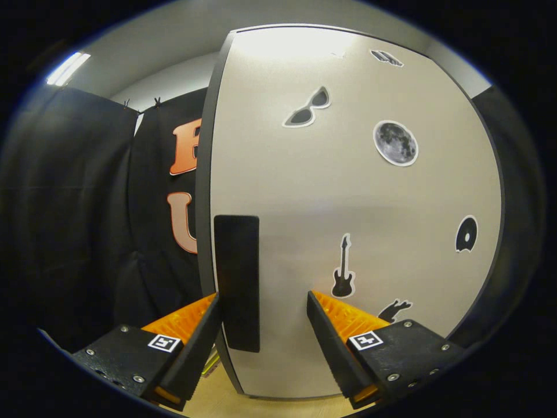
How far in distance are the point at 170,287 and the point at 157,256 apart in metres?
0.193

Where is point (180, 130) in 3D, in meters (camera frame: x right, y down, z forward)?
(-0.483, -0.462, 0.796)

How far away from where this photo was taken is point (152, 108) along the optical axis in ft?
2.560

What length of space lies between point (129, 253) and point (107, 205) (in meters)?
0.317

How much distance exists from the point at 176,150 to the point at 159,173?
156mm

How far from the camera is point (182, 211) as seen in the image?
80.7cm

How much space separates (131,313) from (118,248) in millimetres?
441

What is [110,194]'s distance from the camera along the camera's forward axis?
2.238 ft

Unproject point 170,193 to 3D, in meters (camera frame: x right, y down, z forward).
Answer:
(-0.509, -0.089, 0.795)

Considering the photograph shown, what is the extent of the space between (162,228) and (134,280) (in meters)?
0.378

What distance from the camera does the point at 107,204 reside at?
66.6 centimetres

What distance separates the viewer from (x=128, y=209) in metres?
0.769

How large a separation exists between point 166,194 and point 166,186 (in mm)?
49

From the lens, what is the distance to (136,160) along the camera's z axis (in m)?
0.772

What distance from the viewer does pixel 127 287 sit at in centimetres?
67.9

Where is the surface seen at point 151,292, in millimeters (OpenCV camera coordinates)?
(-682, 520, 766)

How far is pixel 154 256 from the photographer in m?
0.778

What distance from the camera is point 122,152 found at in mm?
715
